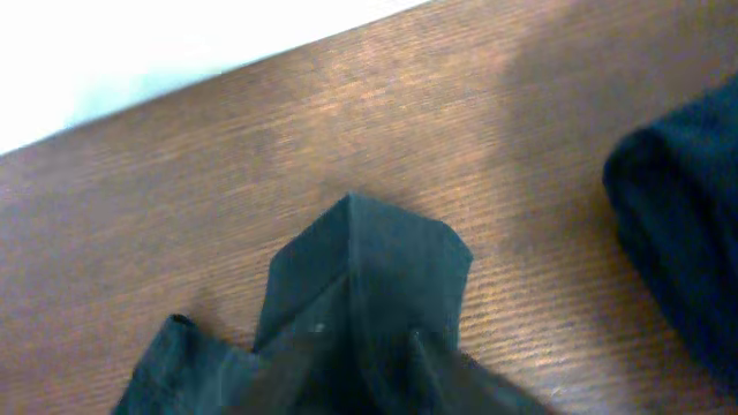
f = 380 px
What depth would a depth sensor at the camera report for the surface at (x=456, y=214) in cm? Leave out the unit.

13.4

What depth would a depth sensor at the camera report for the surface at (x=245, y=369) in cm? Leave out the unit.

12.5

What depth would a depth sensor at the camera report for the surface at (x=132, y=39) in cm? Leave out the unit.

15.8

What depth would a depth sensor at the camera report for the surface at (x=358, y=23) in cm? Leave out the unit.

16.2

